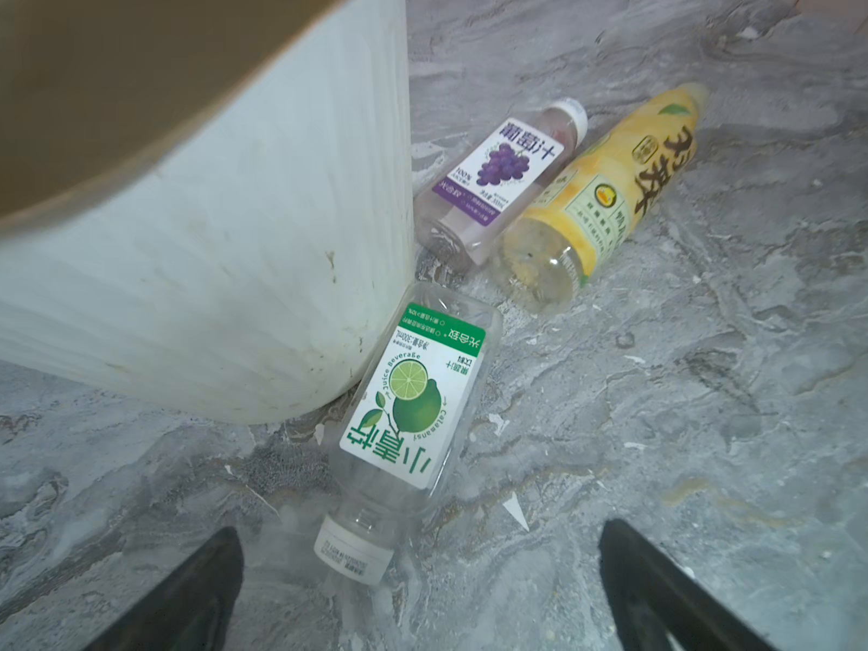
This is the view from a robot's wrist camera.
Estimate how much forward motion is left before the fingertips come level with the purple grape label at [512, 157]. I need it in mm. 240 millimetres
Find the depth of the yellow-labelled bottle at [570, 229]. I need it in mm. 219 millimetres
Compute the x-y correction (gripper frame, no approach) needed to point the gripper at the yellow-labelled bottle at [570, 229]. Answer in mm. 92 millimetres right; 43 millimetres up
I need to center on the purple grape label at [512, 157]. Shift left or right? right
